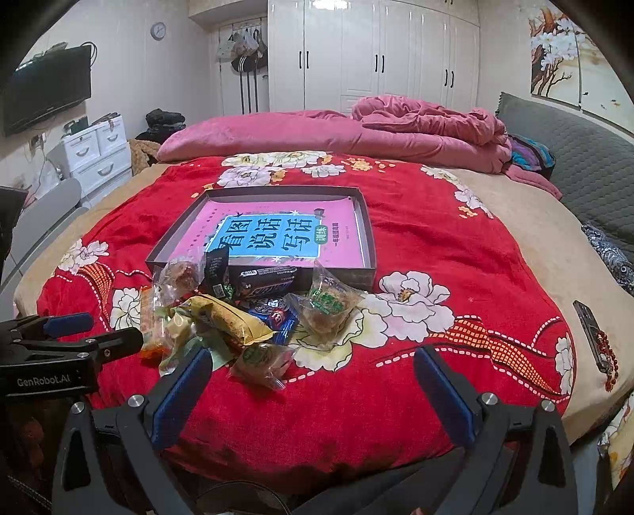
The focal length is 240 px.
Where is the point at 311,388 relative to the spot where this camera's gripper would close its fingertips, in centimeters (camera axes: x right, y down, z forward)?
(-0.4, 5.8, 6.3)

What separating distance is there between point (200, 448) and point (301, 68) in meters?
2.927

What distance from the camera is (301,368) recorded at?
20.6cm

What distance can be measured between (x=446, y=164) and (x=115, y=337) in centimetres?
100.6

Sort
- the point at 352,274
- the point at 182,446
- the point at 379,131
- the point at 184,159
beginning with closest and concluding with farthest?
the point at 182,446 → the point at 352,274 → the point at 379,131 → the point at 184,159

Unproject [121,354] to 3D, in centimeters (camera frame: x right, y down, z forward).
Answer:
(-12.8, 5.1, 11.8)

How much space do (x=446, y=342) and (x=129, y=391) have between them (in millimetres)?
337

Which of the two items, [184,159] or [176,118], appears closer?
[184,159]

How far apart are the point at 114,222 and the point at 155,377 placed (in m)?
0.437

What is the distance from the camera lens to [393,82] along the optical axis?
6.157 feet

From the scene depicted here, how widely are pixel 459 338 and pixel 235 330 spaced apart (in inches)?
8.58

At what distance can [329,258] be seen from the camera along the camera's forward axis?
0.319m

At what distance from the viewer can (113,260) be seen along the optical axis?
312 mm

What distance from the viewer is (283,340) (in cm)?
21.3

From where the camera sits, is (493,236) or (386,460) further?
(493,236)

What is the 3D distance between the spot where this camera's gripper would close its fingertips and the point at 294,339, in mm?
104

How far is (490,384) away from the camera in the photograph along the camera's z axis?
17.7cm

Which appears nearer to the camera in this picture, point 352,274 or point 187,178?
point 352,274

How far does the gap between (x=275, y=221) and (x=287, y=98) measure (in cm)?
257.2

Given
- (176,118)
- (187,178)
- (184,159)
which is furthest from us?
(176,118)

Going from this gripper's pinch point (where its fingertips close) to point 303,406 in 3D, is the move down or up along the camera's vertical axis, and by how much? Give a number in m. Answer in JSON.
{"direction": "down", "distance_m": 0.071}

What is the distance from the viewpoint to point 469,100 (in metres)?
1.790

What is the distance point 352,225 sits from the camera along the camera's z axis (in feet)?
1.233

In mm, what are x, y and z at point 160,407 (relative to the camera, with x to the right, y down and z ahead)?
(-51, 43, 61)

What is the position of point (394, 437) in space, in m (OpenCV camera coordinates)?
(0.067, 0.135, 0.164)

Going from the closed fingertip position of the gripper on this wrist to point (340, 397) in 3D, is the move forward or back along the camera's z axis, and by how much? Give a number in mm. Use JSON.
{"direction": "forward", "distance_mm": 57}

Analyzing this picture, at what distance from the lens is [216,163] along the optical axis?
0.635m
